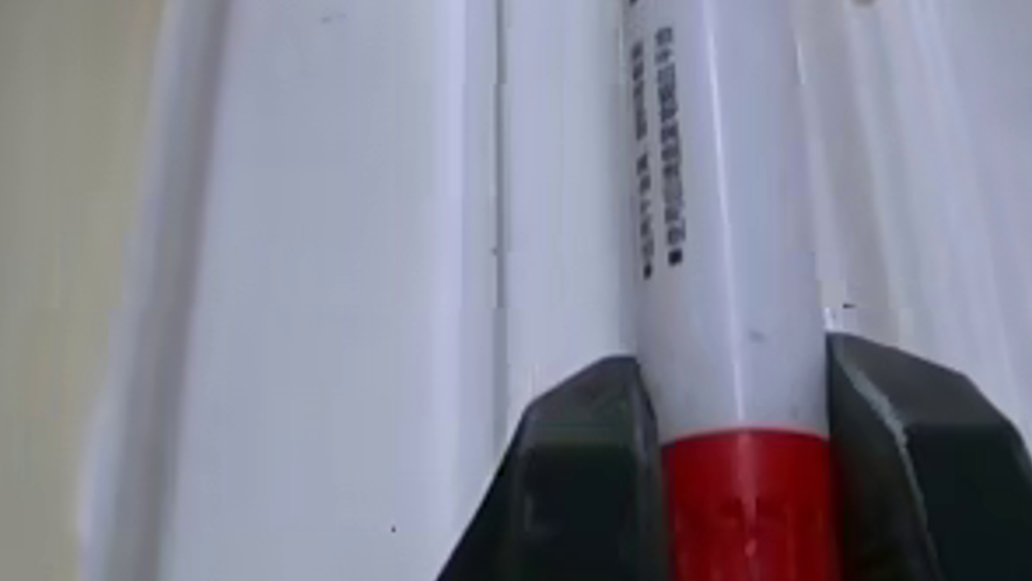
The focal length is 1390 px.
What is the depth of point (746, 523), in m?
0.087
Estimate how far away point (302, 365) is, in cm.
16.4
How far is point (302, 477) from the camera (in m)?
0.157
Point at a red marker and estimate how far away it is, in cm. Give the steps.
Location: (725, 225)
Endpoints: (637, 229), (808, 215)
Span in the image = sqrt((808 - 637)^2 + (229 - 215)^2) = 172 px
Physical span ≈ 1.2 cm
Depth = focal length * physical span / span in the image = 1390 * 1.2 / 172 = 9.7 cm
